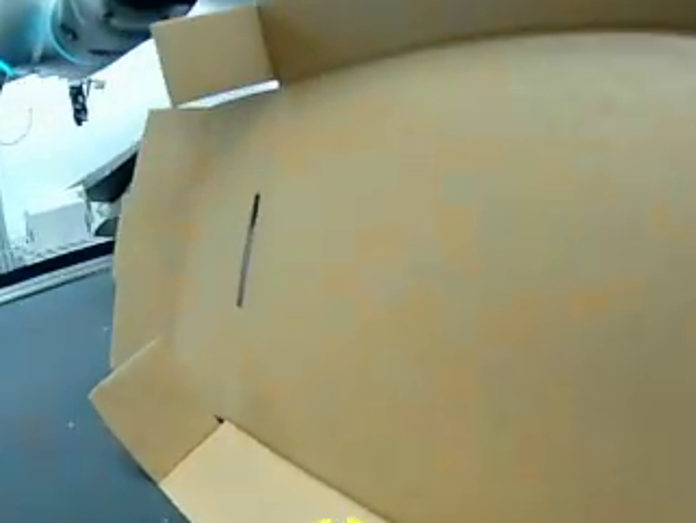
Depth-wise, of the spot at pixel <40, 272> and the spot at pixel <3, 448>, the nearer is the spot at pixel <3, 448>.
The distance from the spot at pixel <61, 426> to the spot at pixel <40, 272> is 110.8 cm.
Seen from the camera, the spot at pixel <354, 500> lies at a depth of 12.9 cm.
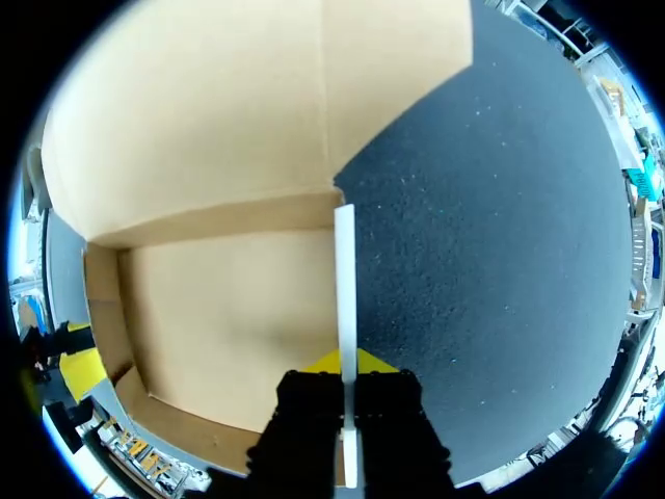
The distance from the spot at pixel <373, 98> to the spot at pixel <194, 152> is 11.2 cm.
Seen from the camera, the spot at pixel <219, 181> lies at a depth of 9.6 cm.
